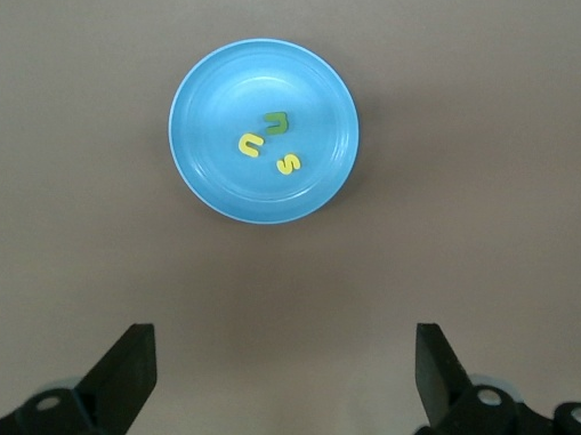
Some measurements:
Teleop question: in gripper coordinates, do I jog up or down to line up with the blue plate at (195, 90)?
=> Move the gripper up.
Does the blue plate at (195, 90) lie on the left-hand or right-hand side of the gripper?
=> It's left for the blue plate at (195, 90).
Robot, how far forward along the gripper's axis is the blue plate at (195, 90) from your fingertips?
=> Something like 12.0in.
